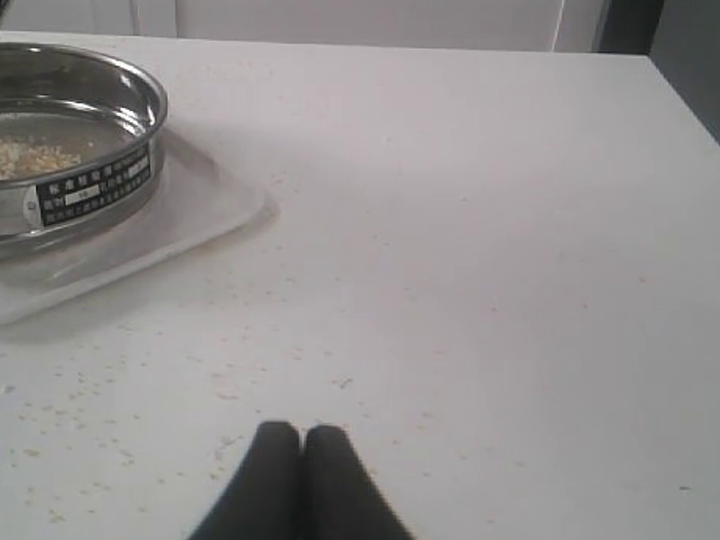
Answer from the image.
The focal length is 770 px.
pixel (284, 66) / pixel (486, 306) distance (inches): 13.5
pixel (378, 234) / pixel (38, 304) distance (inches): 7.6
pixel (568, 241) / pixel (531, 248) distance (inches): 0.9
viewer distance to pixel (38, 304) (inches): 15.1
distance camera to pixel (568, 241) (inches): 18.1
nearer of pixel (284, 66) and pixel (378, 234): pixel (378, 234)
